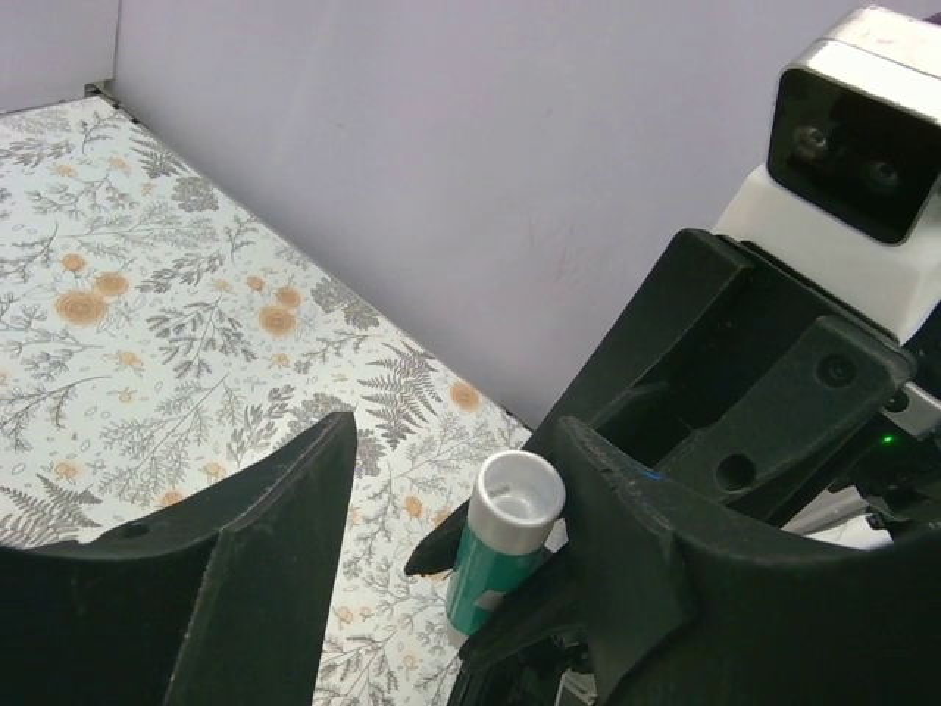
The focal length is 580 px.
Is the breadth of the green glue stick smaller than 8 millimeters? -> no
